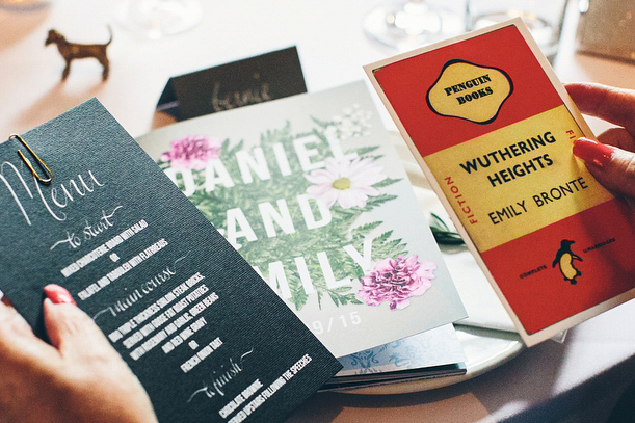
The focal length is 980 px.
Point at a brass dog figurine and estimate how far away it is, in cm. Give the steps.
Position in the image: (80, 51)
Endpoints: (44, 43), (108, 59)
Apparent size = sqrt((108 - 44)^2 + (59 - 43)^2) = 66 px
Actual size: about 4.7 cm
Depth = focal length * actual size / apparent size = 980 * 4.7 / 66 = 69.8 cm
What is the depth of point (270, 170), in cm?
61.0
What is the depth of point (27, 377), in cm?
45.7
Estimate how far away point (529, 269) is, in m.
0.536
